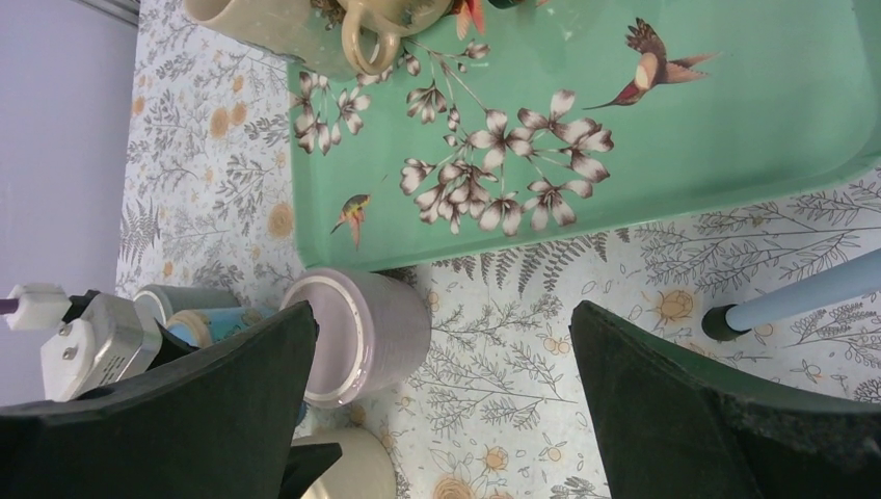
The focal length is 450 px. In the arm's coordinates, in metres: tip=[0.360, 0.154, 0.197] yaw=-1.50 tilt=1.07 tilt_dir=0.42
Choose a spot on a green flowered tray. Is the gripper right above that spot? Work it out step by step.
Green flowered tray: pixel (457, 158)
Going straight down, the gripper lands at: (592, 303)
Gap right in the image ≈ -0.102 m
Gap up in the image ≈ 0.119 m
Image right, in the arm's axes = (cos(yaw), sin(yaw)) = (cos(-1.50), sin(-1.50)) = (0.071, -0.997)
Image up, in the arm's axes = (-sin(yaw), cos(yaw)) = (0.997, 0.071)
Move = gap right × image right + gap up × image up = -0.102 × (0.071, -0.997) + 0.119 × (0.997, 0.071) = (0.111, 0.110) m
Goal = tip + move = (0.360, 0.154) + (0.111, 0.110) = (0.471, 0.264) m
Distance to move = √(0.111² + 0.110²) = 0.156 m
Lined up (within 0.02 m)? 0.156 ≥ 0.02, so no
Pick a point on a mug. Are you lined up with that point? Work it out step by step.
Mug: pixel (386, 20)
Going straight down, the gripper lands at: (592, 303)
Gap right in the image ≈ -0.132 m
Gap up in the image ≈ 0.219 m
Image right, in the arm's axes = (cos(yaw), sin(yaw)) = (cos(-1.50), sin(-1.50)) = (0.071, -0.997)
Image up, in the arm's axes = (-sin(yaw), cos(yaw)) = (0.997, 0.071)
Move = gap right × image right + gap up × image up = -0.132 × (0.071, -0.997) + 0.219 × (0.997, 0.071) = (0.209, 0.147) m
Goal = tip + move = (0.360, 0.154) + (0.209, 0.147) = (0.569, 0.301) m
Distance to move = √(0.209² + 0.147²) = 0.256 m
Lined up (within 0.02 m)? 0.256 ≥ 0.02, so no
